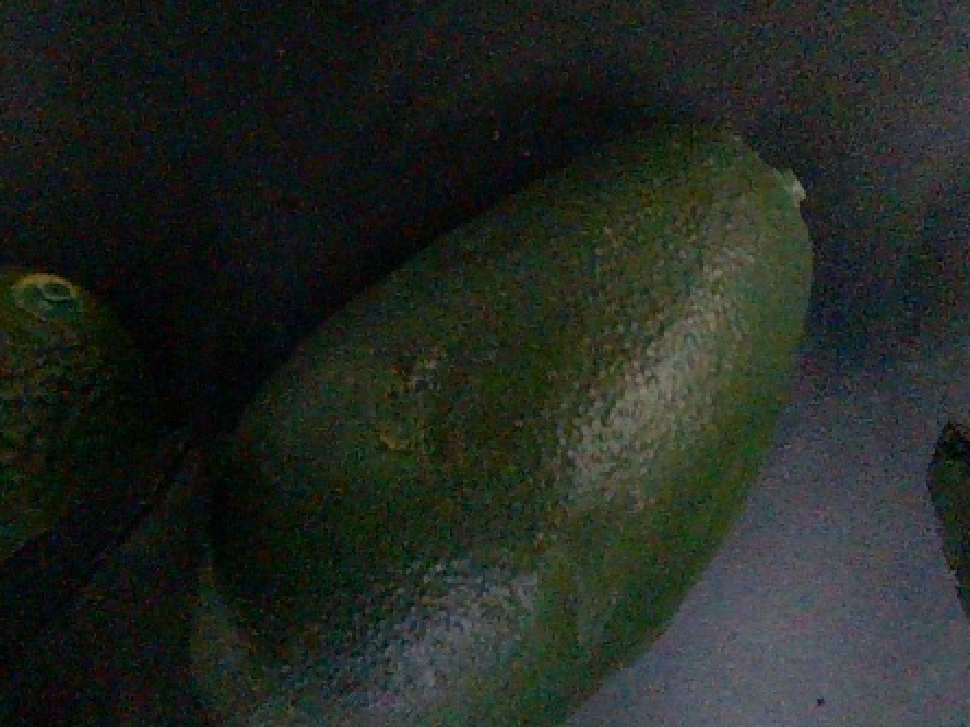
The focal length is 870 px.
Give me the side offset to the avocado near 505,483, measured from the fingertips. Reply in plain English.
That's 0.6 centimeters left.
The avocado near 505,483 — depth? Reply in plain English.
Roughly 8.5 centimeters.
